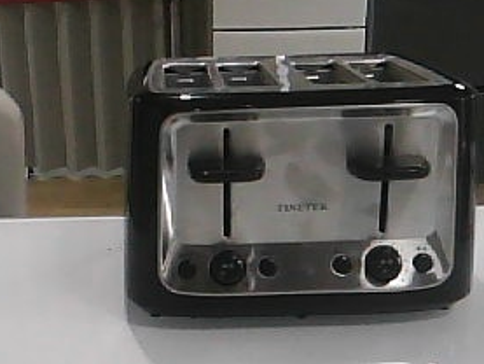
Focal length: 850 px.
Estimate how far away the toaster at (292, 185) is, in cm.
61.5
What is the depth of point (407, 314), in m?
0.668
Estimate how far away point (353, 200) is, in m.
0.624
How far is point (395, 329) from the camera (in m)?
0.640
